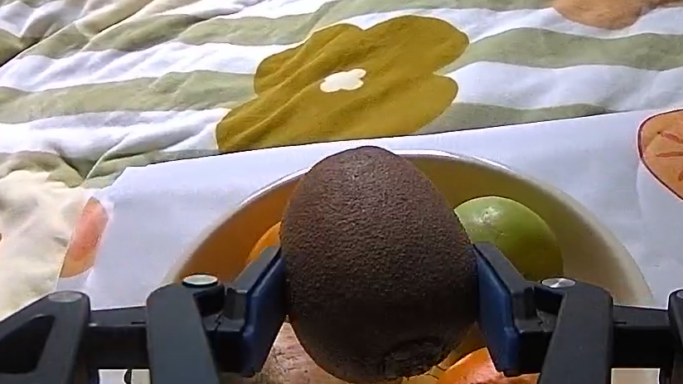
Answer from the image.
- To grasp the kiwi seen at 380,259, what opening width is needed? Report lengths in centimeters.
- around 4.2 cm
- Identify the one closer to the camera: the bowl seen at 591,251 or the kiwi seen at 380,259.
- the kiwi
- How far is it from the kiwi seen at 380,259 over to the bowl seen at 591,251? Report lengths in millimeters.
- around 142 mm
